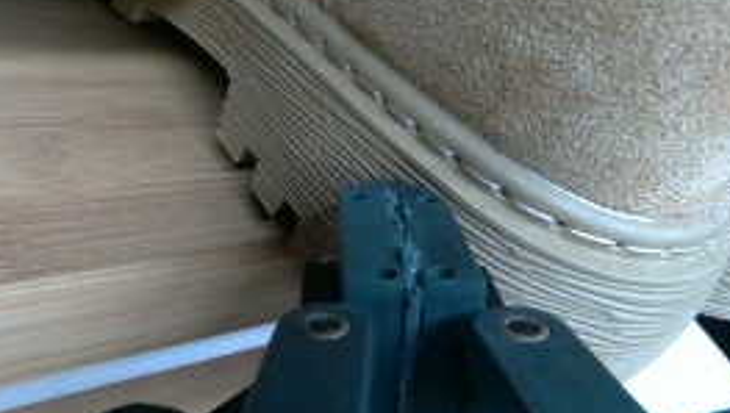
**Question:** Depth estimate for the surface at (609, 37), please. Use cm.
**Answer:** It's about 11.0 centimeters away.

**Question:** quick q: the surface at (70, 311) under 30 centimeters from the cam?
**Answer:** yes

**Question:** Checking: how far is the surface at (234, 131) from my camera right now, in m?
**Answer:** Around 0.154 meters.

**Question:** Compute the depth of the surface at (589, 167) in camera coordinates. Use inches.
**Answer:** 4.5 inches or so.

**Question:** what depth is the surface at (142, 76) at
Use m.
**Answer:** That's 0.166 meters.

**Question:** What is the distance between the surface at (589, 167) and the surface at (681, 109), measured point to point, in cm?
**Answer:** About 1.9 centimeters, straight-line.

